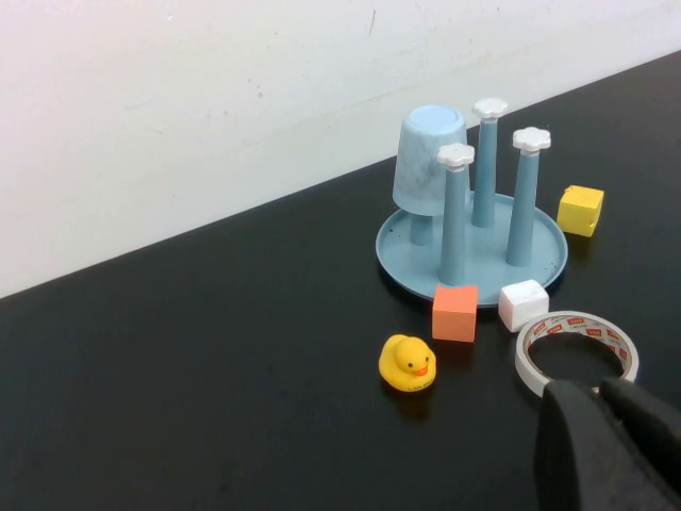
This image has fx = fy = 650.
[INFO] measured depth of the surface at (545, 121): 36.3 inches
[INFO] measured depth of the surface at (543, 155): 33.2 inches
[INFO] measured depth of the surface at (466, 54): 33.8 inches
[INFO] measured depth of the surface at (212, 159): 28.8 inches
